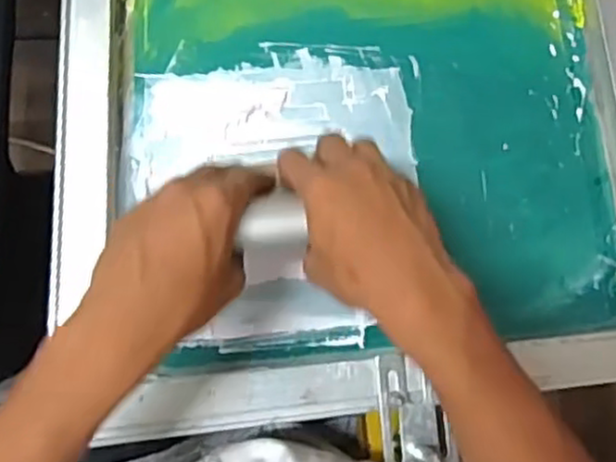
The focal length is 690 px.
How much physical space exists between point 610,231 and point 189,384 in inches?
13.45

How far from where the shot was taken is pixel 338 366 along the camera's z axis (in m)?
0.499

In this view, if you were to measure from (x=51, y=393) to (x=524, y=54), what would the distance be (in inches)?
17.11

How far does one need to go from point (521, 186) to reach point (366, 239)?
0.743 feet

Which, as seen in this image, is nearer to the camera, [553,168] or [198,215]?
[198,215]

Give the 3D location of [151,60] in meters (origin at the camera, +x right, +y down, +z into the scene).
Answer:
(-0.121, -0.136, 0.540)

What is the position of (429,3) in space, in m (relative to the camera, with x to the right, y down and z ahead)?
(0.104, -0.195, 0.561)

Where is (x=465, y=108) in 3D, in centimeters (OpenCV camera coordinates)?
(13.1, -10.2, 55.3)

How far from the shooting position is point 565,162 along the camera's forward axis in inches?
21.75

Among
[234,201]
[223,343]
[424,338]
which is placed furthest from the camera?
[223,343]

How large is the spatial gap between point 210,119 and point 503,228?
244 mm

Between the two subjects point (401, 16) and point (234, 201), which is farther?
point (401, 16)

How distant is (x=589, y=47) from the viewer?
568 millimetres

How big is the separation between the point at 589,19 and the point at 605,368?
291 millimetres

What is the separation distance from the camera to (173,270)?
373mm

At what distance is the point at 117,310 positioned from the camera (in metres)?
0.358

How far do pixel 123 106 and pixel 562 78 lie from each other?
0.361 metres

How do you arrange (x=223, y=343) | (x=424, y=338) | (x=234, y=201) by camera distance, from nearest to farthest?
(x=424, y=338)
(x=234, y=201)
(x=223, y=343)

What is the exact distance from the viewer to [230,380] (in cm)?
49.2

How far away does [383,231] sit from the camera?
0.376 metres

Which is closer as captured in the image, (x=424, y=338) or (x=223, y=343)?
(x=424, y=338)

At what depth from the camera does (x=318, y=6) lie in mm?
557

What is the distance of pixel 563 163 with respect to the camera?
0.551 meters
